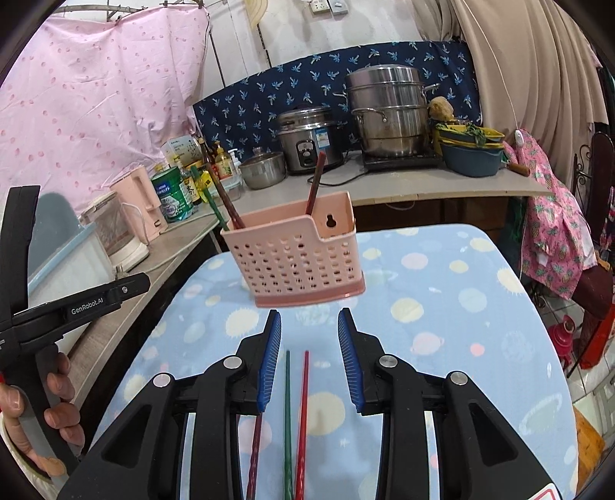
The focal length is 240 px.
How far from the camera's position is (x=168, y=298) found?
522mm

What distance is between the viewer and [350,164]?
0.927 m

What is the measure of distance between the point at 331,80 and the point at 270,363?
45.60 inches

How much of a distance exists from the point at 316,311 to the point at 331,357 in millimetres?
87

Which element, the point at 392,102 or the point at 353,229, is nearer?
the point at 353,229

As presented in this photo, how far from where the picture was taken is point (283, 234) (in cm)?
30.9

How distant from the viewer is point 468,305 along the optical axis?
10.93 inches

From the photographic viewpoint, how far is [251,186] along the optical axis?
89.0 centimetres

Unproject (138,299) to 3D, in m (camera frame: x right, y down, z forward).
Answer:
(-0.349, 0.083, 0.392)

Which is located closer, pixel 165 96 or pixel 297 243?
pixel 297 243

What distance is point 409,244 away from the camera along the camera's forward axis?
0.435 metres

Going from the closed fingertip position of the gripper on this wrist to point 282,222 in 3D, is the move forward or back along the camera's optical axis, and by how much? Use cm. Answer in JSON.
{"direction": "forward", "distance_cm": 16.9}

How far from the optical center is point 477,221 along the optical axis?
66.2cm

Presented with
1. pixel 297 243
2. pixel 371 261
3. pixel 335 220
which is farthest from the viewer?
pixel 371 261

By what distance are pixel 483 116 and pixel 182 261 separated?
4.172 ft

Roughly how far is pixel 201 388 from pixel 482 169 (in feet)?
2.666

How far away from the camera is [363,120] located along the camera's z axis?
0.690 meters

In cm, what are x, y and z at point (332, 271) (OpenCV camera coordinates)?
(3.4, 1.9, 34.3)

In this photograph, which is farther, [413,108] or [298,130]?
[298,130]

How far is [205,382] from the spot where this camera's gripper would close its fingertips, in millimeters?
74

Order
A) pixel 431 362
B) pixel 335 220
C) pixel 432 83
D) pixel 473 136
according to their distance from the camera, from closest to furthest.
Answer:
pixel 431 362 → pixel 335 220 → pixel 473 136 → pixel 432 83

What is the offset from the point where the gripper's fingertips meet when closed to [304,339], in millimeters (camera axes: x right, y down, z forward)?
(-7, 75, 188)

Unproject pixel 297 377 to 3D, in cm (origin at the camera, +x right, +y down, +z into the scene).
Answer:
(-1.4, 14.6, 26.8)

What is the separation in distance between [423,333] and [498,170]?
747mm

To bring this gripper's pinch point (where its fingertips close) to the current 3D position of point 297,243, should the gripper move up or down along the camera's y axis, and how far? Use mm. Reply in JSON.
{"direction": "up", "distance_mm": 57}

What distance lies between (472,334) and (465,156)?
568mm

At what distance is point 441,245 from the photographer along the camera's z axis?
0.404 metres
